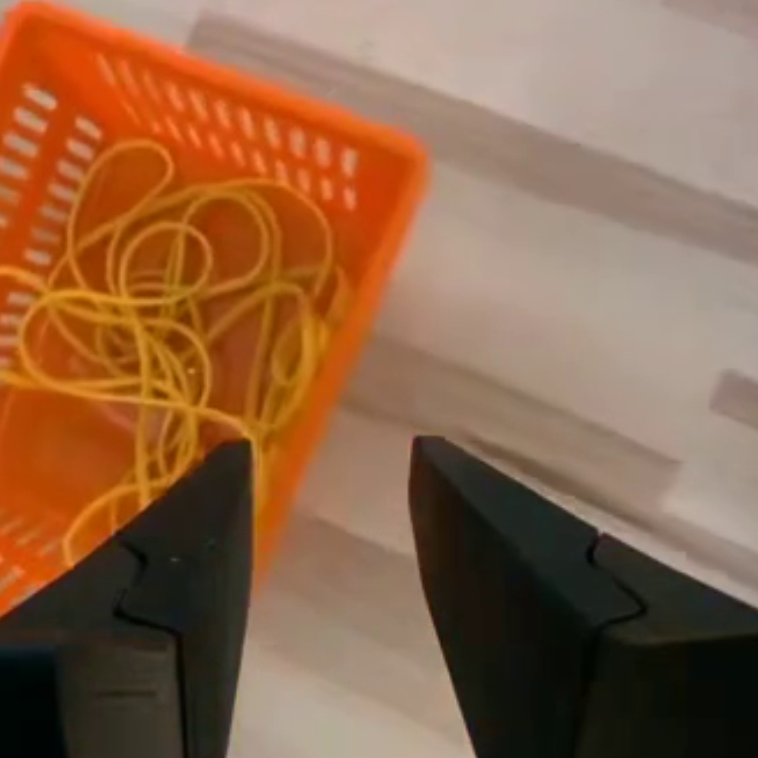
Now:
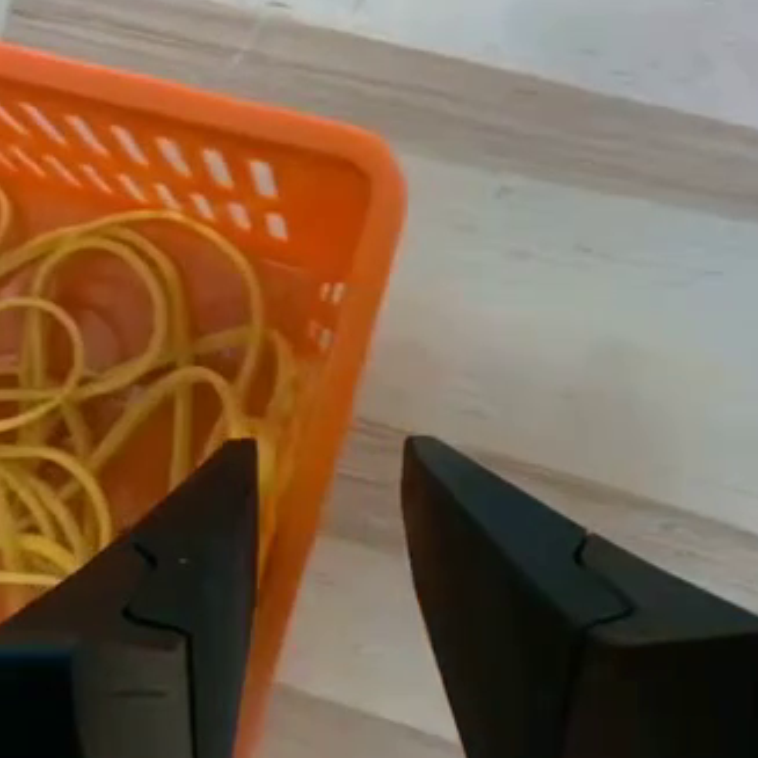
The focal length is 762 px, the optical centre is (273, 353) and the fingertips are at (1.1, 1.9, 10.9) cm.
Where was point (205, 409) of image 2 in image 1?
[283, 313]
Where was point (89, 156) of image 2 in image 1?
[240, 138]
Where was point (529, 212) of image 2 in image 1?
[513, 210]
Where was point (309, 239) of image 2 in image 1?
[368, 209]
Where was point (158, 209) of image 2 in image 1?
[272, 179]
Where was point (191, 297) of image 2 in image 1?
[286, 239]
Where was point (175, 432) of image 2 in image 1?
[262, 325]
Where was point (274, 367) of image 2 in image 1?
[334, 290]
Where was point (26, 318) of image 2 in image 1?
[176, 238]
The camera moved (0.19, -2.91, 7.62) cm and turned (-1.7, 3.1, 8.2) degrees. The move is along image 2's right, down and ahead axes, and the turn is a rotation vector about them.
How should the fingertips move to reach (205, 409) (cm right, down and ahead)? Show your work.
Match in image 1: (283, 313)
Lens distortion: small
With the camera's turn undone = (283, 313) rotated by (1.7, -3.1, -8.2) degrees = (234, 292)
Parallax in y = 292 − 409 = -117 px
Pixels from centre = 292 − 353 = -61 px
Depth = (focal length × move down − pixels from centre × move ahead) / parallax = (762 × (-2.91) − (-61) × 7.62) / (-117) = (-2217.42 − (-464.82)) / (-117) = -1752.6 / (-117) = 15.0 cm
Right of the camera = (x − centre x) × depth / focal length = (205 − 273) × 15.0 / 762 = -1.3 cm
Down from the camera = (y − centre y) × depth / focal length = (409 − 353) × 15.0 / 762 = 1.1 cm
From the fingertips = (right, down, depth) − fingertips = (-1.3, 1.1, 15.0) − (1.1, 1.9, 10.9) = (-2.4, -0.8, 4.1) cm
Between the fingers? no
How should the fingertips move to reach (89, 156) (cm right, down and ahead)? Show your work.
Match in image 1: (240, 138)
Lens distortion: small
With the camera's turn undone = (240, 138) rotated by (1.7, -3.1, -8.2) degrees = (166, 122)
Parallax in x = 166 − 89 = 77 px
Pixels from centre = 166 − 273 = -107 px
Depth = (focal length × move right − pixels from centre × move ahead) / parallax = (762 × 0.19 − (-107) × 7.62) / 77 = (144.78 − (-815.34)) / 77 = 960.12 / 77 = 12.5 cm
Right of the camera = (x − centre x) × depth / focal length = (89 − 273) × 12.5 / 762 = -3.0 cm
Down from the camera = (y − centre y) × depth / focal length = (156 − 353) × 12.5 / 762 = -3.2 cm
From the fingertips = (right, down, depth) − fingertips = (-3.0, -3.2, 12.5) − (1.1, 1.9, 10.9) = (-4.1, -5.1, 1.6) cm
Between the fingers? no
